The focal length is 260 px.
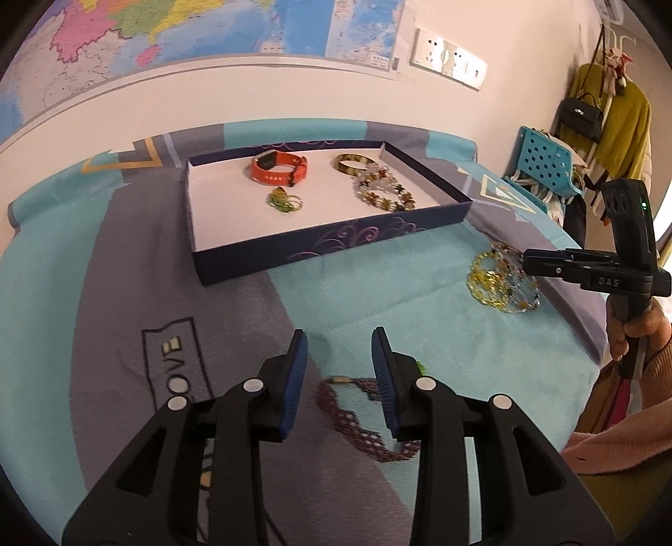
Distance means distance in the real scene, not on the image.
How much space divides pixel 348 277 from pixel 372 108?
1.268ft

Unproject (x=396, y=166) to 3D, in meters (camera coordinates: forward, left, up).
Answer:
(0.365, -0.089, 0.159)

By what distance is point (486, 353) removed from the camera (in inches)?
6.39

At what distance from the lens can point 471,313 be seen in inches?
7.43

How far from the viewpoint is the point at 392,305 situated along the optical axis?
0.602ft

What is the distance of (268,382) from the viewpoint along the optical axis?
0.266 ft

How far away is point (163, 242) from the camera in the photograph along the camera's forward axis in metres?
0.189

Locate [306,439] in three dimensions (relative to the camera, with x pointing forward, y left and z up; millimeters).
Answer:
(110, 16, -85)

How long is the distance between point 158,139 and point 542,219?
665 mm

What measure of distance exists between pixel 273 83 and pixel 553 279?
1.582ft

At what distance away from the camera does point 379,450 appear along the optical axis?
109mm

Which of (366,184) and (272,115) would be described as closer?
(366,184)

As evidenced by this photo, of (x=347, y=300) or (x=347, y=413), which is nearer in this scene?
(x=347, y=413)

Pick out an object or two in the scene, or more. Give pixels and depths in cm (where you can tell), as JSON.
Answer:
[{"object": "mottled bangle", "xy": [356, 158]}, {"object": "blue chair", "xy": [542, 161], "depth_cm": 62.3}, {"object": "dark blue box", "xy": [319, 248], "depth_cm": 20.0}, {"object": "orange watch band", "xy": [276, 169]}, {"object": "purple woven bracelet", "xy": [336, 410]}, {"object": "bead bracelet", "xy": [384, 191]}]

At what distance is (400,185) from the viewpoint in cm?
29.9

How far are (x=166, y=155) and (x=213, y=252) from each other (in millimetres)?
266

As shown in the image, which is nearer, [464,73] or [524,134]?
[464,73]

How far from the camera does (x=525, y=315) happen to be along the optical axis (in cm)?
19.6
